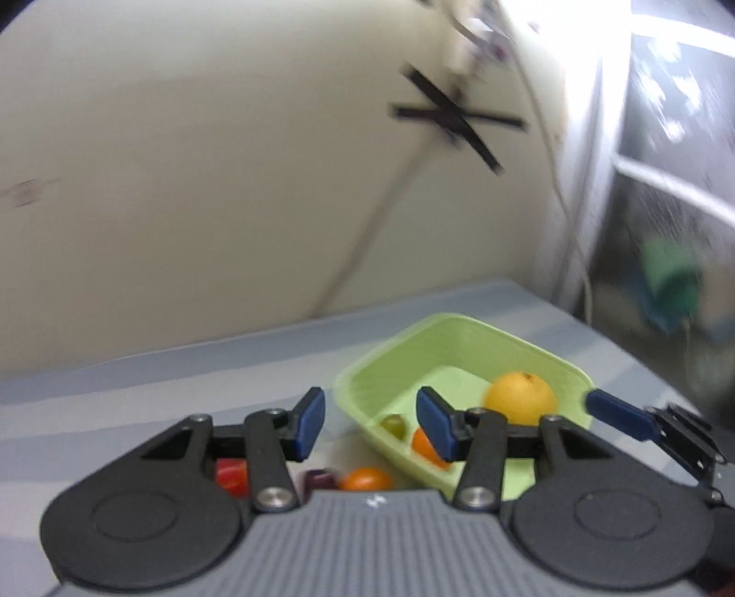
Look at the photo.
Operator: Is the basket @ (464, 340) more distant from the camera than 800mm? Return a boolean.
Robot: False
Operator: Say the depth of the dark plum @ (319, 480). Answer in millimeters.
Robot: 198mm.
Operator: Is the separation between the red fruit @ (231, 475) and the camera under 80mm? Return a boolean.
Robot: False
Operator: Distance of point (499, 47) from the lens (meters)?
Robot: 0.269m.
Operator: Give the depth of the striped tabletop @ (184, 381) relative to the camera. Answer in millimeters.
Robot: 301mm.
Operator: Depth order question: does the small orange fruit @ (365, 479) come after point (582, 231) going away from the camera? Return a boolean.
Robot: False
